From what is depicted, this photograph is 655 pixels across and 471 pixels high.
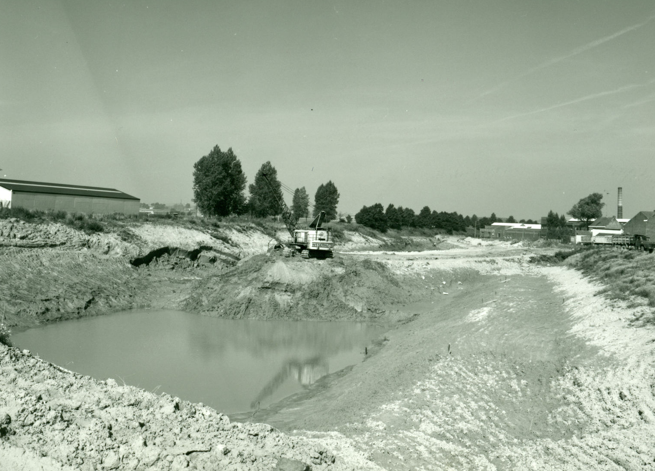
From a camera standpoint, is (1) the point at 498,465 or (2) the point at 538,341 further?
(2) the point at 538,341

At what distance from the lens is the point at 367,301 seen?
28989 millimetres

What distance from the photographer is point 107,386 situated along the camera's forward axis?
892 centimetres

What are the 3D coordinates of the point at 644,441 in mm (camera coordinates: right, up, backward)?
(5105, -3298, -8655)

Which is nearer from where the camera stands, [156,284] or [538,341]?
[538,341]

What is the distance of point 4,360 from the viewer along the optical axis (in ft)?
29.6

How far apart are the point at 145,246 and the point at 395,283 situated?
696 inches

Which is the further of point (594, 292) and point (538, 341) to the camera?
point (594, 292)

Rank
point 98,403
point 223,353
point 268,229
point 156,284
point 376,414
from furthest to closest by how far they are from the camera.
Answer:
point 268,229
point 156,284
point 223,353
point 376,414
point 98,403

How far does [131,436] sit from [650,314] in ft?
49.8

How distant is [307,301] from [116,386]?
757 inches

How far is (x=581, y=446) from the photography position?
8.95 meters

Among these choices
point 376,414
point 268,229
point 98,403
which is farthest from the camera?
point 268,229

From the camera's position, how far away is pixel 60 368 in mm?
9906

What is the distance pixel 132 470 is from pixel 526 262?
49685mm

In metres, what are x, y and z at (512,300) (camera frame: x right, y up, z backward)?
(8.49, -2.98, -24.47)

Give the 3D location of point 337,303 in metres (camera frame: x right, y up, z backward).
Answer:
(0.53, -3.56, -28.19)

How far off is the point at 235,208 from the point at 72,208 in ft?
79.3

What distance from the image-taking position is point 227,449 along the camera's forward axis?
23.4ft

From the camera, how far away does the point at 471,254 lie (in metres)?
57.9

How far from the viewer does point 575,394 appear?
11.5 metres

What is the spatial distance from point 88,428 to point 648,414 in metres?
9.26

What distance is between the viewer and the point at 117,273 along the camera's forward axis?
33.3 m
